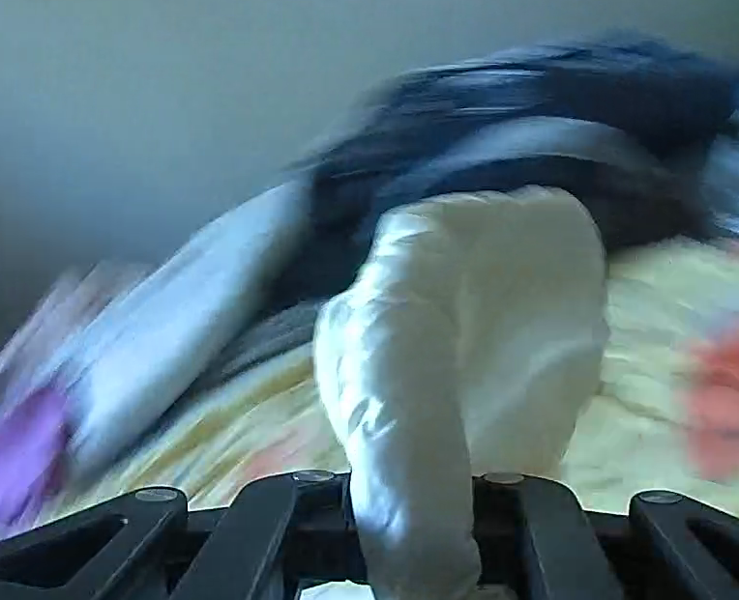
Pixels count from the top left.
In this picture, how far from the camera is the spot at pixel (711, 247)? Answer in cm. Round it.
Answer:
Maybe 59 cm.
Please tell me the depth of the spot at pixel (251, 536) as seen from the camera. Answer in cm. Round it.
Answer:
8 cm or so.
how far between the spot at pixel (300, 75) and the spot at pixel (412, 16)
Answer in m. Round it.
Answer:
About 0.36 m.
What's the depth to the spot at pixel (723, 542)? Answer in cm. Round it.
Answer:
Roughly 8 cm.
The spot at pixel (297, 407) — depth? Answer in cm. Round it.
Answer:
70 cm, roughly.
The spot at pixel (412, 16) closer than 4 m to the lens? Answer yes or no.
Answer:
Yes
